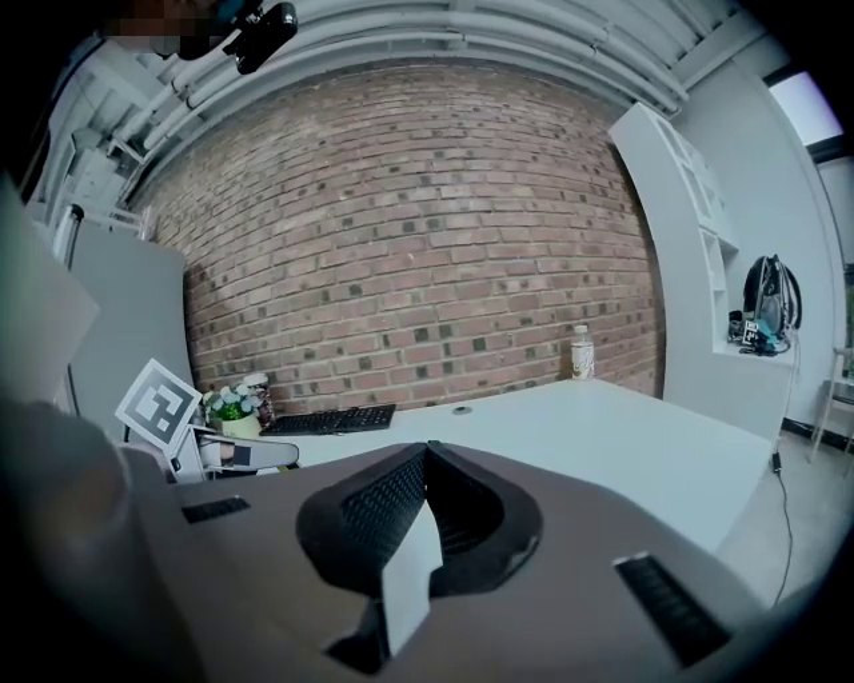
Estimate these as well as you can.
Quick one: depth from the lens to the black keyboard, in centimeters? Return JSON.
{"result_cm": 52.3}
